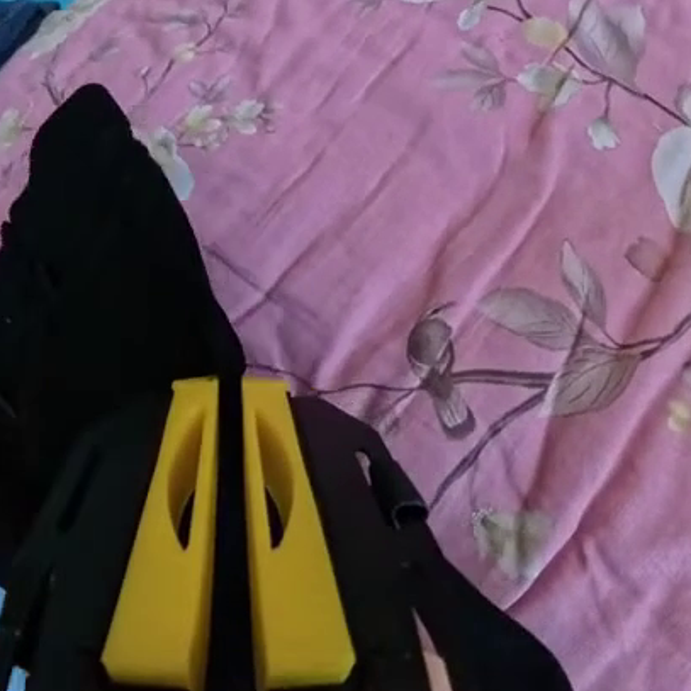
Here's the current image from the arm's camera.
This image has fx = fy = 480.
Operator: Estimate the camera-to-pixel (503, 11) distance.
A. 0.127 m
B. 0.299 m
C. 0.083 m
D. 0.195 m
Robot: B
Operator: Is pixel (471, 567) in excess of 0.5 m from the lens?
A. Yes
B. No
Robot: B
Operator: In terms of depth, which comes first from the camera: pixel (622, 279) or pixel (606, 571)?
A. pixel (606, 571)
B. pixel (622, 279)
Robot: A
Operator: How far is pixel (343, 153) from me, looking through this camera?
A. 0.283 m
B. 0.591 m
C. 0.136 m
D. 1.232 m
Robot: A
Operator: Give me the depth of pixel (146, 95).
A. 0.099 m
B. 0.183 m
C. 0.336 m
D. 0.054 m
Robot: C
